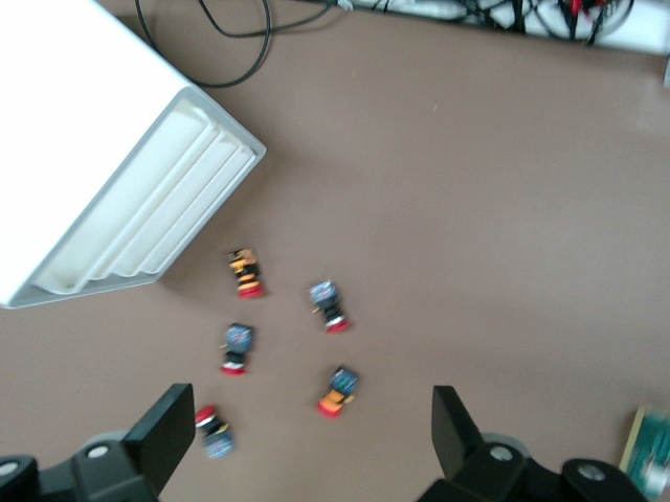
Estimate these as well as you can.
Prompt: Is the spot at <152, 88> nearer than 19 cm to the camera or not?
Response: No

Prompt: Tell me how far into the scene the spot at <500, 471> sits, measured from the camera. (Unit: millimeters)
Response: 98 mm

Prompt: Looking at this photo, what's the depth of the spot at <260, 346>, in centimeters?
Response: 66.1 cm

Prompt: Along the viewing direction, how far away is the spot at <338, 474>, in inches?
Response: 26.0 in

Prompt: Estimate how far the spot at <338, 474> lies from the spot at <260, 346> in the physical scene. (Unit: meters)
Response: 0.245 m

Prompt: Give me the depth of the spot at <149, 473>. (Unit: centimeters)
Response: 11.7 cm

